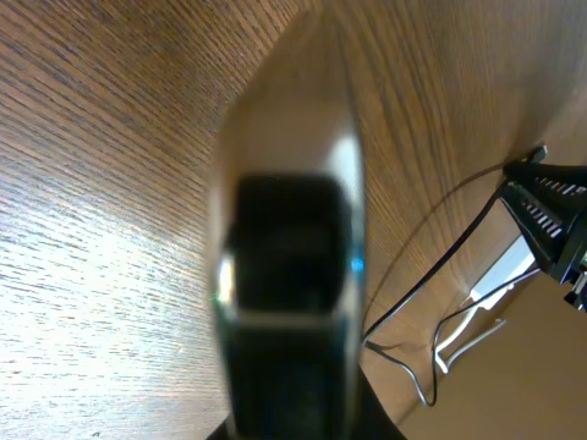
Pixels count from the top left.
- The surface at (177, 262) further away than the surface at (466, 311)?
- no
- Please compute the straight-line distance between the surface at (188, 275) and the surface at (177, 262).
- About 0.4 inches apart.
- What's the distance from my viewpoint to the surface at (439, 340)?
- Roughly 22.0 inches.
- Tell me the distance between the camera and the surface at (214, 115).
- About 5.1 inches from the camera.
